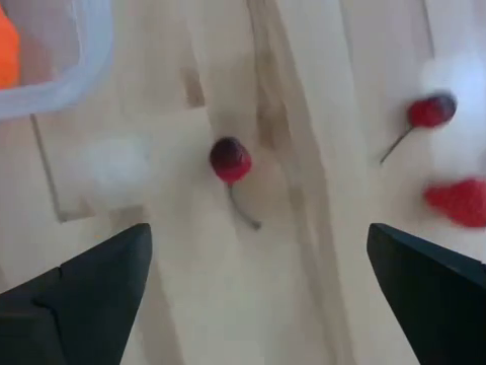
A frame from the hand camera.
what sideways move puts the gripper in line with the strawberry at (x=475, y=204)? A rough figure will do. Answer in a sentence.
It's 12 cm right.

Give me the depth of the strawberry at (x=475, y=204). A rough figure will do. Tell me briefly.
Depth: 18 cm.

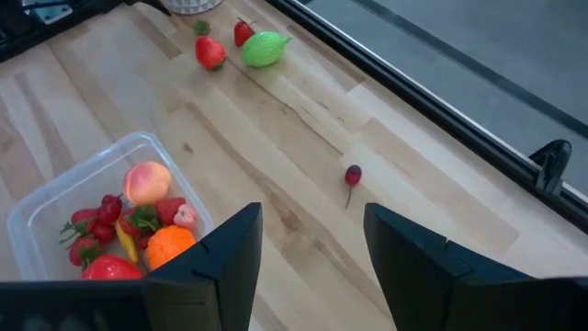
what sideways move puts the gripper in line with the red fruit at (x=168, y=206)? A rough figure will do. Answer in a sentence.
It's 15 cm left.

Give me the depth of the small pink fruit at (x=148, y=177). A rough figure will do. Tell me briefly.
Depth: 34 cm.

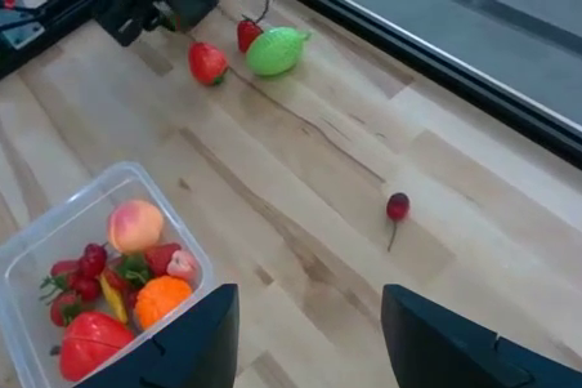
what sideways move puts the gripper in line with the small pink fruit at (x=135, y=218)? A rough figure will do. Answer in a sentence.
It's 15 cm left.

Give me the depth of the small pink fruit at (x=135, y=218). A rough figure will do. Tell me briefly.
Depth: 39 cm.

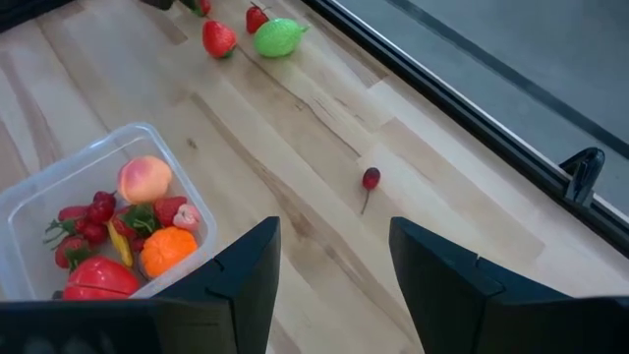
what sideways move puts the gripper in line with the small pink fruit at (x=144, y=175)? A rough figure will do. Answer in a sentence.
It's 19 cm left.

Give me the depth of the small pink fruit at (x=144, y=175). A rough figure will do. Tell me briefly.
Depth: 33 cm.

